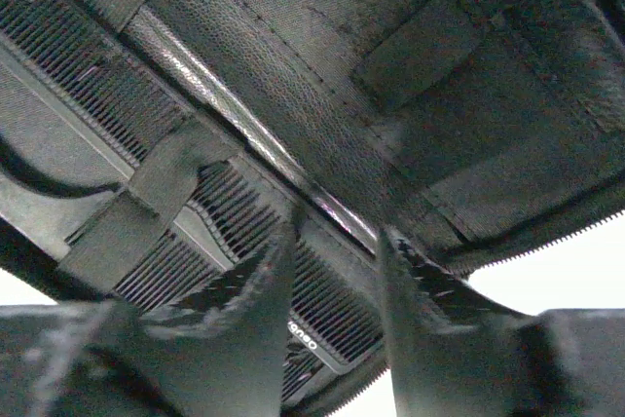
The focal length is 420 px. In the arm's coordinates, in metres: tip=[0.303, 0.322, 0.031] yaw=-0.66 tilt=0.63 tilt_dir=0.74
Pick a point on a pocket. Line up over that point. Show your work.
Pocket: at (592, 56)
Where the gripper would land: (334, 231)
Offset right in the picture ≈ 0.070 m
Offset up in the picture ≈ 0.060 m
Picture right, in the arm's axes = (cos(yaw), sin(yaw)) = (cos(-0.66), sin(-0.66)) = (0.790, -0.613)
Picture up, in the arm's axes = (-sin(yaw), cos(yaw)) = (0.613, 0.790)
Move = offset right * picture right + offset up * picture up = 0.070 * (0.790, -0.613) + 0.060 * (0.613, 0.790) = (0.092, 0.004) m
Goal = tip + move = (0.303, 0.322) + (0.092, 0.004) = (0.395, 0.326) m
Distance to move = sqrt(0.092^2 + 0.004^2) = 0.092 m
Lined up already (within 0.02 m)? 0.092 >= 0.02, so no
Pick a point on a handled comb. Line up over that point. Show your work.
Handled comb: at (10, 195)
Where the gripper would land: (334, 231)
Offset right in the picture ≈ -0.104 m
Offset up in the picture ≈ 0.018 m
Picture right, in the arm's axes = (cos(yaw), sin(yaw)) = (cos(-0.66), sin(-0.66)) = (0.790, -0.613)
Picture up, in the arm's axes = (-sin(yaw), cos(yaw)) = (0.613, 0.790)
Move = offset right * picture right + offset up * picture up = -0.104 * (0.790, -0.613) + 0.018 * (0.613, 0.790) = (-0.071, 0.078) m
Goal = tip + move = (0.303, 0.322) + (-0.071, 0.078) = (0.232, 0.400) m
Distance to move = sqrt((-0.071)^2 + 0.078^2) = 0.105 m
Lined up already (within 0.02 m)? 0.105 >= 0.02, so no
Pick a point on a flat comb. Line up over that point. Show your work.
Flat comb: at (349, 305)
Where the gripper would land: (334, 231)
Offset right in the picture ≈ 0.005 m
Offset up in the picture ≈ -0.031 m
Picture right, in the arm's axes = (cos(yaw), sin(yaw)) = (cos(-0.66), sin(-0.66)) = (0.790, -0.613)
Picture up, in the arm's axes = (-sin(yaw), cos(yaw)) = (0.613, 0.790)
Move = offset right * picture right + offset up * picture up = 0.005 * (0.790, -0.613) + (-0.031) * (0.613, 0.790) = (-0.015, -0.028) m
Goal = tip + move = (0.303, 0.322) + (-0.015, -0.028) = (0.288, 0.294) m
Distance to move = sqrt((-0.015)^2 + (-0.028)^2) = 0.032 m
Lined up already (within 0.02 m)? 0.032 >= 0.02, so no
